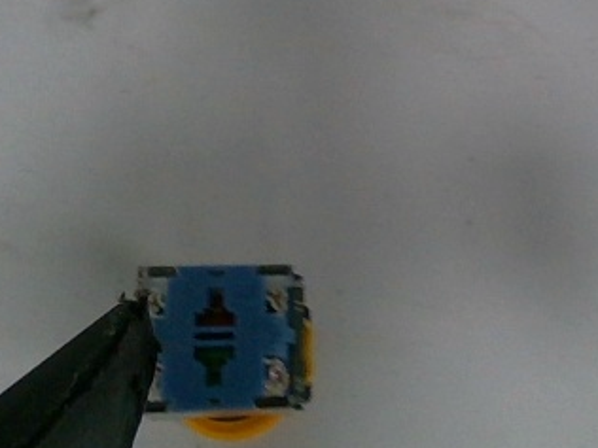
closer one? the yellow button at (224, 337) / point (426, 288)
yellow button at (224, 337)
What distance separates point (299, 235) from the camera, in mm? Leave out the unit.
242
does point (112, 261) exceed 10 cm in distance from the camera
yep
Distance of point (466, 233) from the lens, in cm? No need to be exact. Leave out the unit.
24
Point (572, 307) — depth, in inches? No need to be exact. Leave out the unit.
9
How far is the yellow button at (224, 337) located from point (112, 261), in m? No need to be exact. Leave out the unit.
0.09
